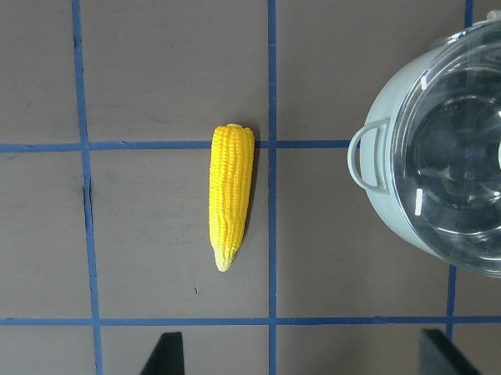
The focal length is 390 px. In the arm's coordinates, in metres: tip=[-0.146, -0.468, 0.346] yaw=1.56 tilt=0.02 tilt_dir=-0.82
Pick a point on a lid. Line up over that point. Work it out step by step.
Lid: at (463, 142)
Spot straight below the gripper: (280, 214)
Error right in the image ≈ 0.210 m
Error up in the image ≈ 0.089 m
Image right, in the arm's axes = (cos(yaw), sin(yaw)) = (cos(1.56), sin(1.56)) = (0.011, 1.000)
Image up, in the arm's axes = (-sin(yaw), cos(yaw)) = (-1.000, 0.011)
Move = error right × image right + error up × image up = 0.210 × (0.011, 1.000) + 0.089 × (-1.000, 0.011) = (-0.087, 0.211) m
Target = tip + move = (-0.146, -0.468) + (-0.087, 0.211) = (-0.233, -0.257) m
Distance to move = √((-0.087)² + 0.211²) = 0.228 m
Lined up already (within 0.02 m)? 0.228 ≥ 0.02, so no
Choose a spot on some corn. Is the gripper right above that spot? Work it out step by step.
Corn: at (233, 142)
Spot straight below the gripper: (280, 214)
Error right in the image ≈ -0.055 m
Error up in the image ≈ 0.092 m
Image right, in the arm's axes = (cos(yaw), sin(yaw)) = (cos(1.56), sin(1.56)) = (0.011, 1.000)
Image up, in the arm's axes = (-sin(yaw), cos(yaw)) = (-1.000, 0.011)
Move = error right × image right + error up × image up = -0.055 × (0.011, 1.000) + 0.092 × (-1.000, 0.011) = (-0.093, -0.054) m
Target = tip + move = (-0.146, -0.468) + (-0.093, -0.054) = (-0.239, -0.522) m
Distance to move = √((-0.093)² + (-0.054)²) = 0.108 m
Lined up (within 0.02 m)? 0.108 ≥ 0.02, so no
